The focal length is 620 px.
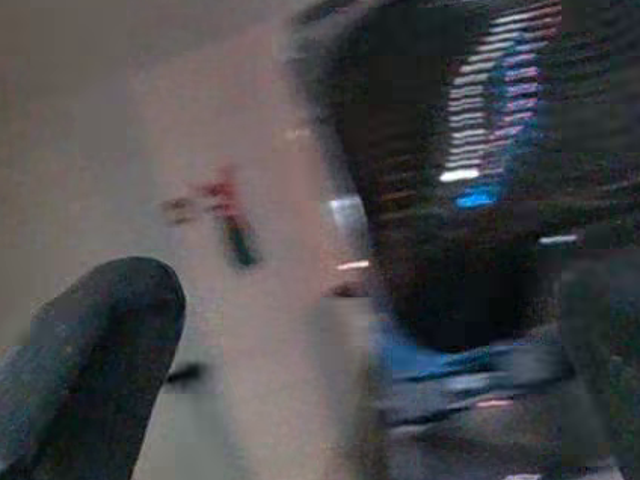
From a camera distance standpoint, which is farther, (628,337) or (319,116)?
(319,116)

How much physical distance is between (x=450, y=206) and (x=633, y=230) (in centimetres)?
15.0

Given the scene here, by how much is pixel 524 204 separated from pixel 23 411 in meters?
0.489

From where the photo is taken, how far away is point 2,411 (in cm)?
6.2

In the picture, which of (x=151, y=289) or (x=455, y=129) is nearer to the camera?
(x=151, y=289)

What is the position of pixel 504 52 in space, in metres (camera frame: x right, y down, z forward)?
(0.163, -0.166, 0.539)

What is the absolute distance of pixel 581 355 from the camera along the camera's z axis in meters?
0.096

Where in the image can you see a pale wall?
[65,44]

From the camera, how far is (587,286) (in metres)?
0.093

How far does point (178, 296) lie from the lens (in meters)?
0.101

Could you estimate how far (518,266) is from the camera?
1.674 feet

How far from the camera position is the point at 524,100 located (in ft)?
1.713

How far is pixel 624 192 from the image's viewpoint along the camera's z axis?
49.7 centimetres

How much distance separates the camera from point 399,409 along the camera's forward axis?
1.732 ft

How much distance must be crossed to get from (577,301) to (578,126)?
459 millimetres

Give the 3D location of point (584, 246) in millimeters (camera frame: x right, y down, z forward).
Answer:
(217, 6, 502)

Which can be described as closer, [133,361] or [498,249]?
[133,361]

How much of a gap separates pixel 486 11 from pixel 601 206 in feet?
0.677
